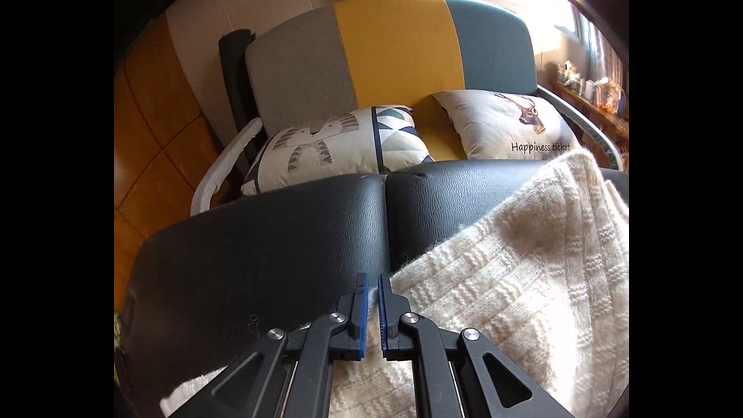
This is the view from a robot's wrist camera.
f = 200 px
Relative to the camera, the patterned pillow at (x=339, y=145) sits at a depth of 0.418 meters.
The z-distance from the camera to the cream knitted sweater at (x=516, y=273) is 0.115 meters.
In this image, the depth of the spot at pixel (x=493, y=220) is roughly 0.145 meters.
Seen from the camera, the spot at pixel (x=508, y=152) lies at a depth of 0.392 meters.
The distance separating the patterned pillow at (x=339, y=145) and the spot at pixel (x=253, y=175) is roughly 0.244 meters.
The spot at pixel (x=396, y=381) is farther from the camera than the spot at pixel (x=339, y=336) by 0.022 meters.
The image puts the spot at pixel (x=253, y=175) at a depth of 0.444 meters.
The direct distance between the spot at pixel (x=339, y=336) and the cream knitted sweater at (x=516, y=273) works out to 0.129 meters.
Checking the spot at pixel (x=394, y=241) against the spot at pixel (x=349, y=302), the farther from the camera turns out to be the spot at pixel (x=394, y=241).
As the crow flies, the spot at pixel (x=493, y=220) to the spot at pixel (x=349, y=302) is 0.133 meters.
